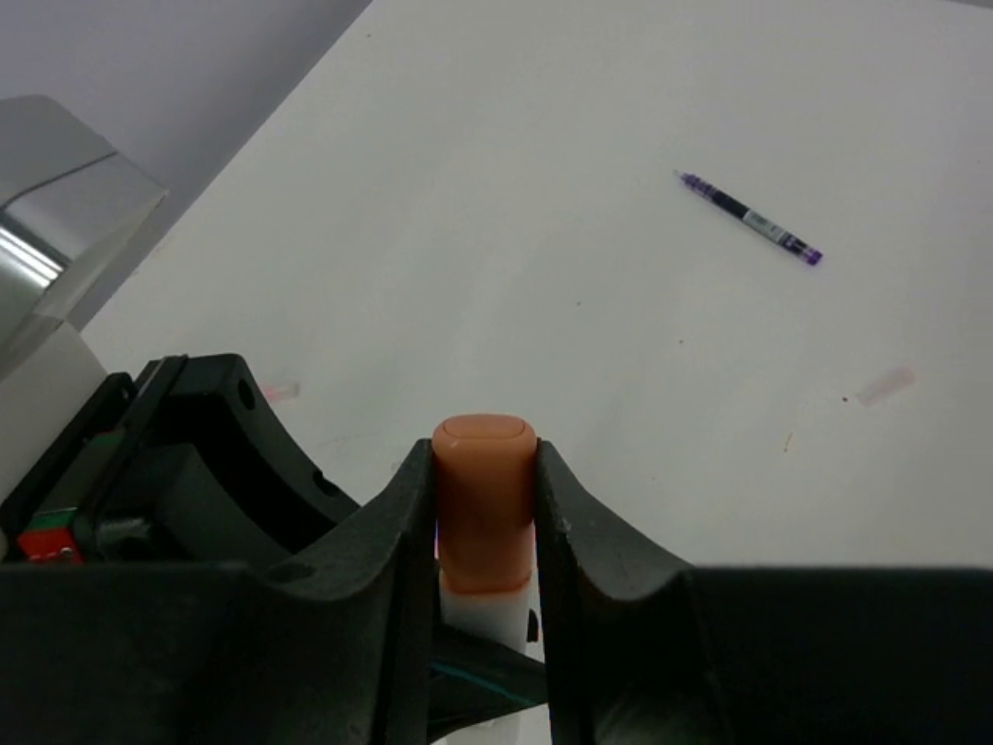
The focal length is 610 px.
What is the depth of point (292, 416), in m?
0.437
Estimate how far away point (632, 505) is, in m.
0.368
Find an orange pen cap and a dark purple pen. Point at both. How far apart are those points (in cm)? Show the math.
Orange pen cap: at (483, 514), depth ≈ 13.7 cm
Dark purple pen: at (748, 218), depth ≈ 42.5 cm
Difference in the image plane ≈ 23.0 cm
Depth difference = 42.5 - 13.7 = 28.8 cm
Total distance = sqrt(difference in the image plane^2 + depth difference^2) = sqrt(23.0^2 + 28.8^2) = 36.9 cm
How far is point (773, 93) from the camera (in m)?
0.474
